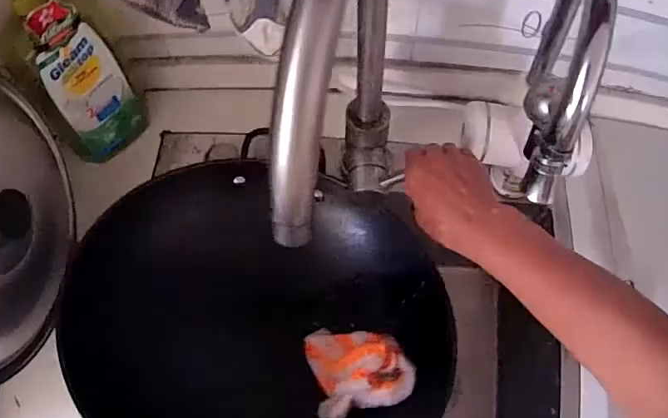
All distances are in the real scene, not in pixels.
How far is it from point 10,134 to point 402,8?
44.2cm

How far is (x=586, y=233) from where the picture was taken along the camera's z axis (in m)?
0.558

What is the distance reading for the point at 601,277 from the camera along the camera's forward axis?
315 millimetres

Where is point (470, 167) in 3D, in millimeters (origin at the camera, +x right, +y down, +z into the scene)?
(117, -36, 426)

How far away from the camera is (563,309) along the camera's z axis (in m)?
0.327

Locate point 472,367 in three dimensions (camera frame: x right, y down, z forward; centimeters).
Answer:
(19.2, 21.0, 65.7)

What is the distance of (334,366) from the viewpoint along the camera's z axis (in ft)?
1.654

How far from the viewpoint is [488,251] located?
1.225 feet

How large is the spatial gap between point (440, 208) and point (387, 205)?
0.122 metres

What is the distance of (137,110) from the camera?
590mm

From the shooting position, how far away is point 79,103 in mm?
505

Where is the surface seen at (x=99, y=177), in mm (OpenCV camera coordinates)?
(-280, -42, 573)

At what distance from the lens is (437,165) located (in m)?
0.423

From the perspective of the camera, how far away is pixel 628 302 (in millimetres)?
291
